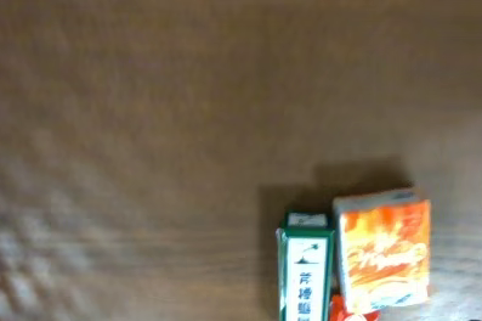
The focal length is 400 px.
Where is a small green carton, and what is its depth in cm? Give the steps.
Position in the image: (306, 234)
Endpoints: (279, 285), (329, 285)
Apparent size = 329 - 279 = 50 px
True size: about 3.1 cm
Depth = focal length * true size / apparent size = 400 * 3.1 / 50 = 24.8 cm
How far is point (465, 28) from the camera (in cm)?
21.3
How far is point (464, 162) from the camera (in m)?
0.242
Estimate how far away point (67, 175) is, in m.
0.248
